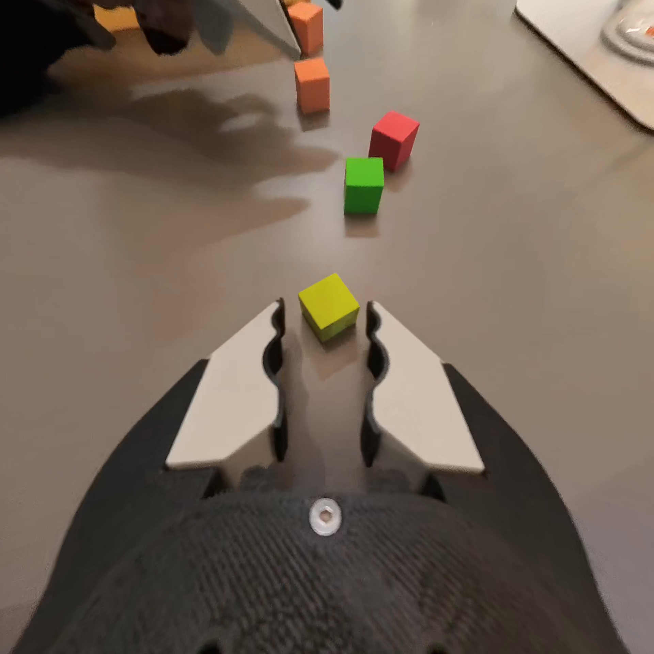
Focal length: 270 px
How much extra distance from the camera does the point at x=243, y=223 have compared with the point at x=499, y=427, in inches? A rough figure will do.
About 5 inches

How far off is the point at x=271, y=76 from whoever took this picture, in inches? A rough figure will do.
About 10 inches

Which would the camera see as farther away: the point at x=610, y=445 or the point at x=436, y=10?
The point at x=436, y=10

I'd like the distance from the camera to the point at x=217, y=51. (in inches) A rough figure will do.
About 7 inches

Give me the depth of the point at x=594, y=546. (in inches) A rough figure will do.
About 5 inches

